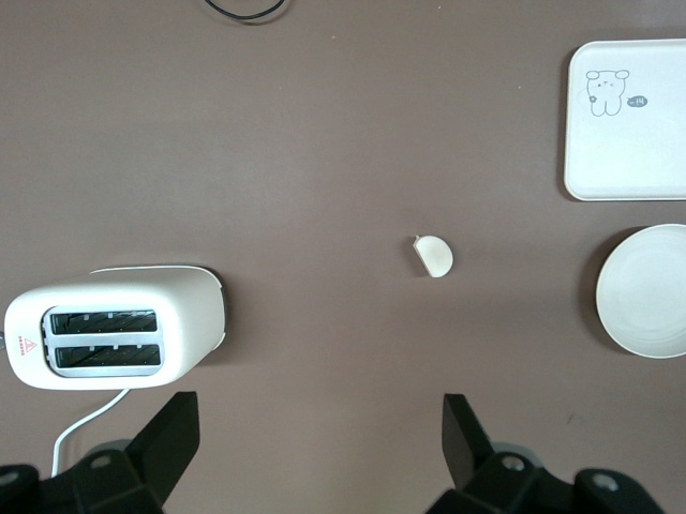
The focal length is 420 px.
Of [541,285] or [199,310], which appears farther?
[541,285]

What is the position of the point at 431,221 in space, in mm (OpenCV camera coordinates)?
(127, -61, 621)

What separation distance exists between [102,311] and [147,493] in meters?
0.474

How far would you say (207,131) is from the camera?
61.3 cm

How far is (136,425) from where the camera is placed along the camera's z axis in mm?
667

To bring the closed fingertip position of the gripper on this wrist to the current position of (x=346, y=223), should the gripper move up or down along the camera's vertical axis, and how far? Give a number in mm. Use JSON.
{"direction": "up", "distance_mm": 120}

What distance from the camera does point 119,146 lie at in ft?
2.028

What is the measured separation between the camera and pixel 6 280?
2.116 feet

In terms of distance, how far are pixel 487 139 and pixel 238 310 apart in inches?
17.80

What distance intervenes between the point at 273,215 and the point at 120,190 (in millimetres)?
237

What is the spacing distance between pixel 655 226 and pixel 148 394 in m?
0.815

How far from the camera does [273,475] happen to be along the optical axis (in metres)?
0.672

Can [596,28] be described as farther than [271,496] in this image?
No

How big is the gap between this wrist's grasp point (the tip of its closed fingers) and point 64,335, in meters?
0.474

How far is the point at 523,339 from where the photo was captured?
63.8cm

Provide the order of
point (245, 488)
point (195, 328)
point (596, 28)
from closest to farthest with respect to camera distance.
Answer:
1. point (195, 328)
2. point (596, 28)
3. point (245, 488)

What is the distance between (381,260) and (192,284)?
271 millimetres

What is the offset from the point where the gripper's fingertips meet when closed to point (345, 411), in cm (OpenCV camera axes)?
(0.9, 17.6, 49.2)

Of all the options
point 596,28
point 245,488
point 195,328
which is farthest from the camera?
point 245,488

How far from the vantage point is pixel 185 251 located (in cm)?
63.4

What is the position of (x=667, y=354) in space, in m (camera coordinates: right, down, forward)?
(0.481, 0.140, 0.618)

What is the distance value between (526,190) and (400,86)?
0.241 metres

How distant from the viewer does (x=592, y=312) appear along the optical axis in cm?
63.2

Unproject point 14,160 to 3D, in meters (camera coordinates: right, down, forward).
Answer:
(-0.503, -0.154, 0.624)

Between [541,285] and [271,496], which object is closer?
[541,285]

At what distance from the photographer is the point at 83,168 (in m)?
0.623

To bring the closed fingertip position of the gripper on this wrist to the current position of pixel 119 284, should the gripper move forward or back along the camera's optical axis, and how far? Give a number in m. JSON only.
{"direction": "forward", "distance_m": 0.335}
